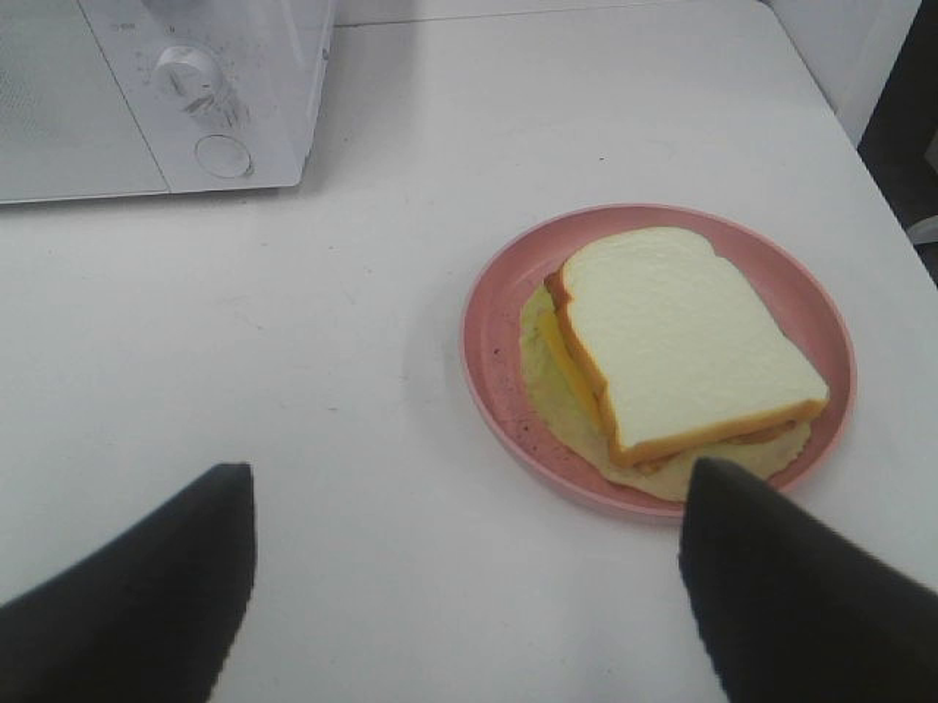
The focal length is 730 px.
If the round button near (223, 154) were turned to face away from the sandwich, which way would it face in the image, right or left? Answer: Left.
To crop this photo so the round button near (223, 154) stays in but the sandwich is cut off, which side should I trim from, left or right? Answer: Right.
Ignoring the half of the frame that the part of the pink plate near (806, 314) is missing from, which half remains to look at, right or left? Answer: Right.
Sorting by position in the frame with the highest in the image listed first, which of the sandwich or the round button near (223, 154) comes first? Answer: The round button.
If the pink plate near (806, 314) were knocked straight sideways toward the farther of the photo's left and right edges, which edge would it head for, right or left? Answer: Left.
